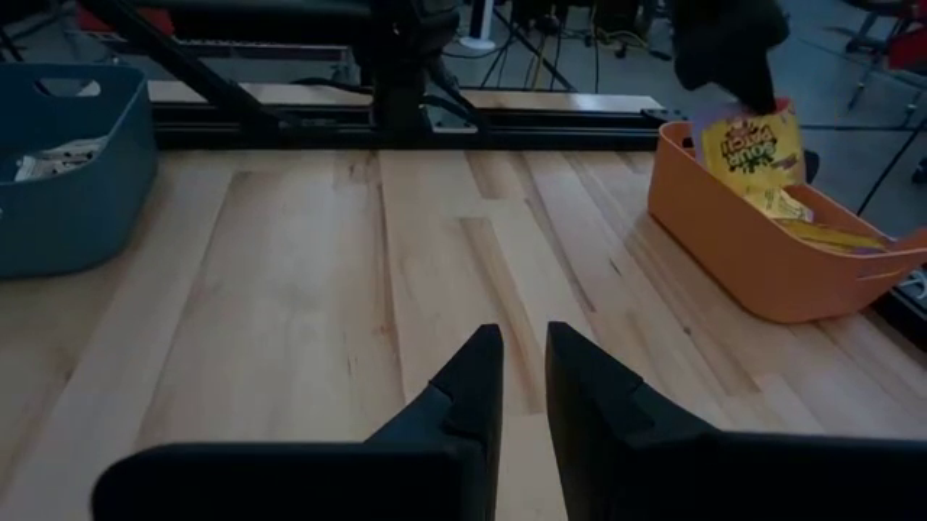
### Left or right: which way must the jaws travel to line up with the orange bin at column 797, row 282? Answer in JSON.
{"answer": "right"}

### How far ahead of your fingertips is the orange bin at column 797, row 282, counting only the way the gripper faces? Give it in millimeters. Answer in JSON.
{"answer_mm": 201}

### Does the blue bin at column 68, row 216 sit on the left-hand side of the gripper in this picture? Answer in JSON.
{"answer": true}

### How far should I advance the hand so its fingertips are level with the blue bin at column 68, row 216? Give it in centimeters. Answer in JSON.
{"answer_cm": 18.9}

